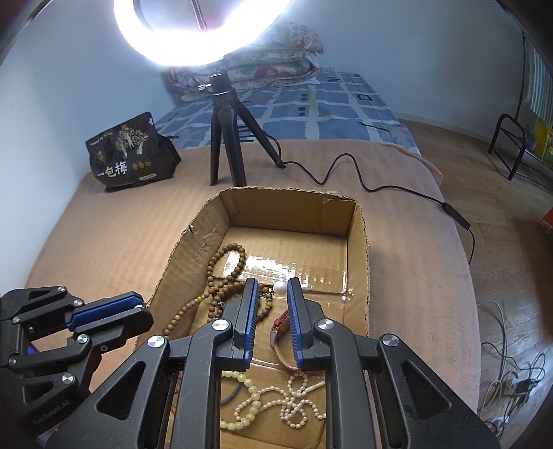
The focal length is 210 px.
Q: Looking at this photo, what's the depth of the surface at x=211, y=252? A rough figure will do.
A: 0.25 metres
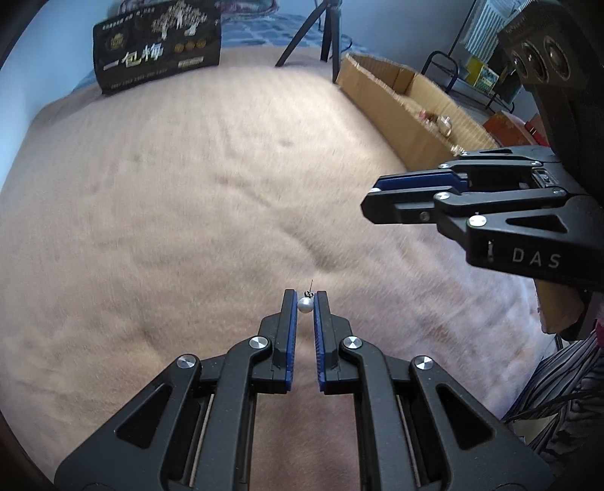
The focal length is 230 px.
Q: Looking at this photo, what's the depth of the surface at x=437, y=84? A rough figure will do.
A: 1.59 metres
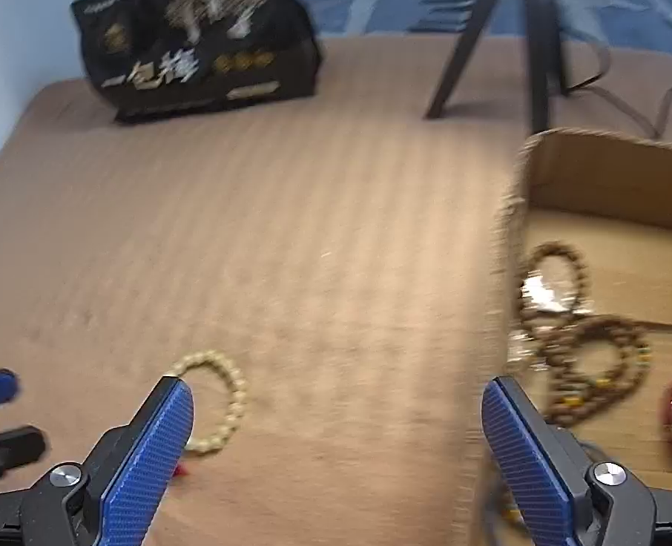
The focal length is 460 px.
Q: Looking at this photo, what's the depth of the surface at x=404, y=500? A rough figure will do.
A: 0.20 metres
